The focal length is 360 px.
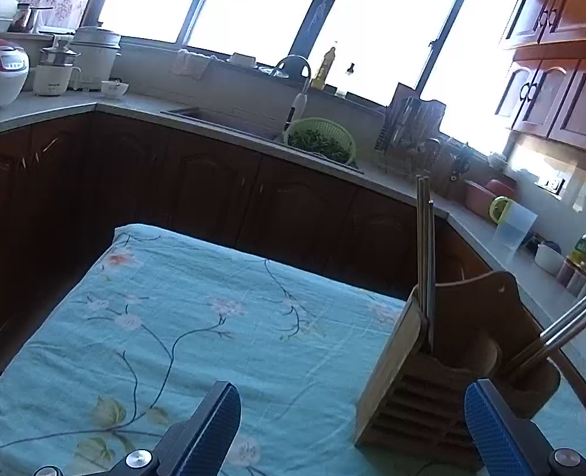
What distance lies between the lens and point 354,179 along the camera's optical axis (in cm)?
121.7

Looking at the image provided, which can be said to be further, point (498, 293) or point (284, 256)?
point (284, 256)

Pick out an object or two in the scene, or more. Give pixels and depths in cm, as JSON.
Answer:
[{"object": "floral blue tablecloth", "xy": [170, 333], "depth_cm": 34.0}, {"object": "wooden utensil holder", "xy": [420, 405], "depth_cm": 25.0}, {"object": "green colander", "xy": [321, 138], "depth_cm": 144.8}]

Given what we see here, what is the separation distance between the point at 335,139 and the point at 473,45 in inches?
40.99

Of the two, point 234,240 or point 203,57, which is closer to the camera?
point 234,240

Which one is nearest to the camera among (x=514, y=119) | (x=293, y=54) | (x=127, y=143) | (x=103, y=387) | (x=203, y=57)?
(x=103, y=387)

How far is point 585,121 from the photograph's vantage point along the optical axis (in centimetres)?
92.3

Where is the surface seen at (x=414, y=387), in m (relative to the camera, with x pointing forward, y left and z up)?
(0.245, -0.090, -0.112)

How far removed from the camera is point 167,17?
1.632 meters

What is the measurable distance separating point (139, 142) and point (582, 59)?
170.4 cm

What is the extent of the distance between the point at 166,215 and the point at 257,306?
38.42 inches

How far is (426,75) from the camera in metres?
1.697

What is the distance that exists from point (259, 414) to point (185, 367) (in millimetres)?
81

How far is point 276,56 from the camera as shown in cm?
172.2

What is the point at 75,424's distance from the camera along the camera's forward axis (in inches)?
8.29

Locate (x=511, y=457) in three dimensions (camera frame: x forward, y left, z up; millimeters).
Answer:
(63, -51, -52)

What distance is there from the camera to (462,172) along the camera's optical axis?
60.38 inches

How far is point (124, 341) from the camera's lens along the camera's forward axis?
30.9cm
